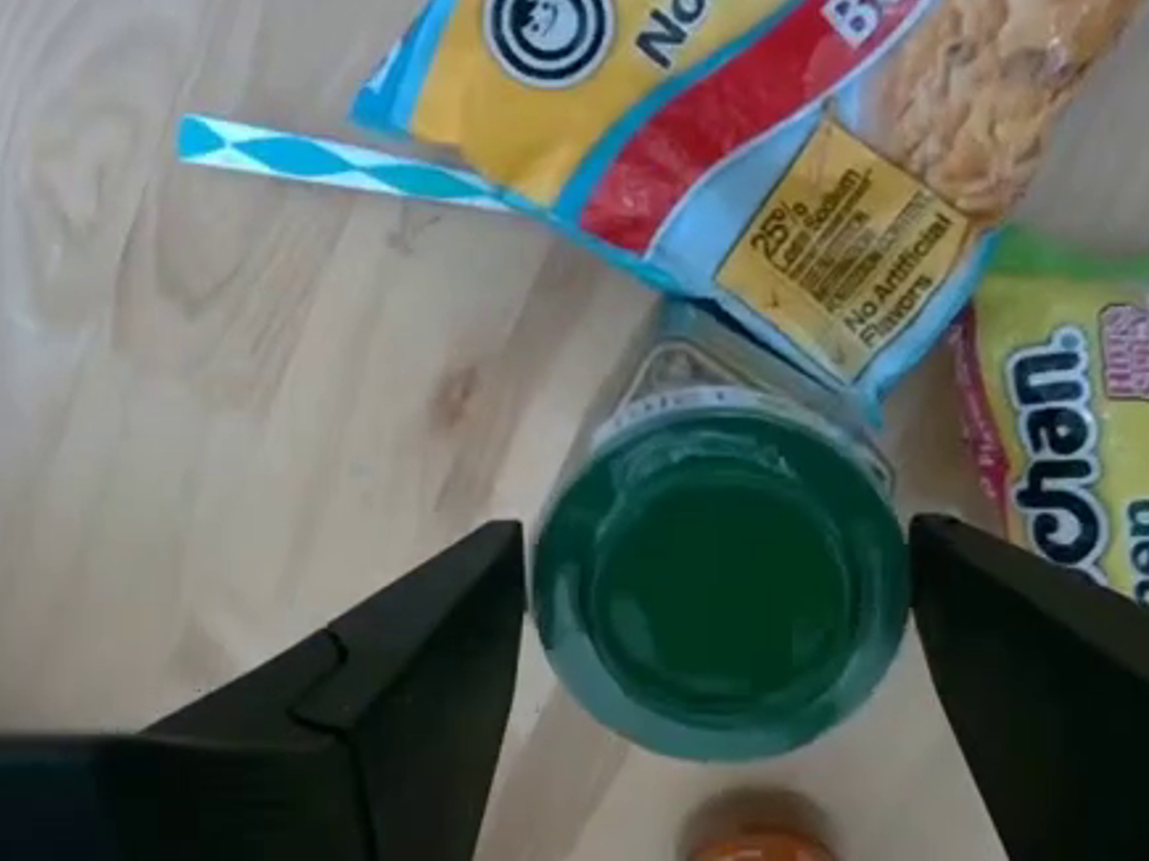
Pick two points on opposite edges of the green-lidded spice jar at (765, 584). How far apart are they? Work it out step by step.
Real size ≈ 4.1 cm
Endpoints: (570, 458), (890, 664)
Apparent size = √((890 - 570)² + (664 - 458)²) = 381 px
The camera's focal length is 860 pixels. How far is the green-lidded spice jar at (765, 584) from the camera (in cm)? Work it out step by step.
Distance = focal length · real size / apparent size = 860 · 4.1 / 381 = 9.3 cm
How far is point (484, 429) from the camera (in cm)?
20.4
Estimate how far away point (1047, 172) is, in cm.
18.3
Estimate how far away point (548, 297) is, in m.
0.196
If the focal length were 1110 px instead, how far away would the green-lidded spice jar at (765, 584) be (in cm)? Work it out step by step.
Distance = focal length · real size / apparent size = 1110 · 4.1 / 381 = 11.9 cm
